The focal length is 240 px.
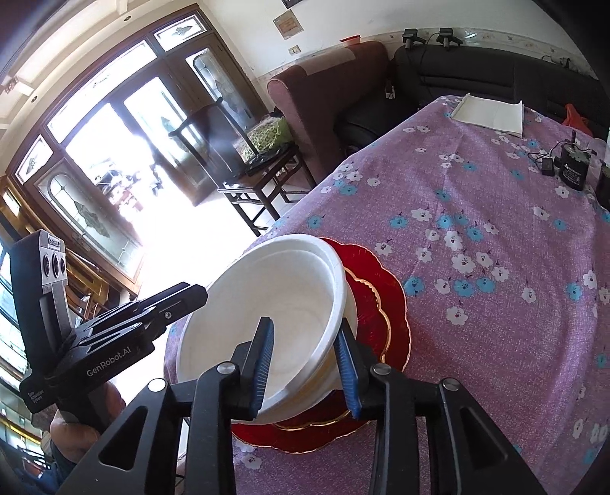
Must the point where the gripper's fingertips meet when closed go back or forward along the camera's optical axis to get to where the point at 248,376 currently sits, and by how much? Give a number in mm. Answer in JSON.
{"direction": "back", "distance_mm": 54}

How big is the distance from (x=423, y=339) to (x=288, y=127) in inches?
55.29

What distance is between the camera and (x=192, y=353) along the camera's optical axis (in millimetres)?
169

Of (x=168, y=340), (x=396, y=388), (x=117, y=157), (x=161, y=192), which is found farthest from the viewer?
(x=161, y=192)

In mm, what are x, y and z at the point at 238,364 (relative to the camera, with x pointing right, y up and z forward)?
(-25, -40, 83)

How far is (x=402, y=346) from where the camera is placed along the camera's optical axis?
15.0cm

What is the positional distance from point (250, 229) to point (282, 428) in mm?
1594

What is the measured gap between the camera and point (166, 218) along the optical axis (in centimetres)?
268.6

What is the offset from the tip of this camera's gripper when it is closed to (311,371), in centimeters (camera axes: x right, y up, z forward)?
(0.4, -1.4, -2.8)

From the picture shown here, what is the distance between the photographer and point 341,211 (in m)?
0.317

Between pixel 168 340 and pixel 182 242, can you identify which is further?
pixel 182 242

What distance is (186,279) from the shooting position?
71.85 inches

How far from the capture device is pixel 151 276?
2.203 meters

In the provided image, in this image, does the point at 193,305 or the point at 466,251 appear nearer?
the point at 193,305

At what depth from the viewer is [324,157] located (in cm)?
133.3

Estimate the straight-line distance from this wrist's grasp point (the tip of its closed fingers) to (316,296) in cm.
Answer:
5.2

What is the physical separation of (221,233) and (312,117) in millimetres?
1292

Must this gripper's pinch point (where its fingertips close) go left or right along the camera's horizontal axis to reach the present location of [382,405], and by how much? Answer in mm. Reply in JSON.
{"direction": "right", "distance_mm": 25}

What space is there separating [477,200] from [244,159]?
5.128 ft

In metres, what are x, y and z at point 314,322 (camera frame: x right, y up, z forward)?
(0.010, -0.045, 0.171)

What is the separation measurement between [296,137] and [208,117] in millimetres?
602

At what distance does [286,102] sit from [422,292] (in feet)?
4.128

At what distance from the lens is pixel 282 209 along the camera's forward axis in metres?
1.822

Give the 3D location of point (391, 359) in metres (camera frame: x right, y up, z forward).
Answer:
(0.067, -0.072, 0.154)

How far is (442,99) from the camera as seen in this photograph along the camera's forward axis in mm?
419

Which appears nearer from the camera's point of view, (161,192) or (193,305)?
(193,305)

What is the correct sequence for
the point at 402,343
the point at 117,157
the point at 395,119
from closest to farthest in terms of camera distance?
1. the point at 402,343
2. the point at 395,119
3. the point at 117,157
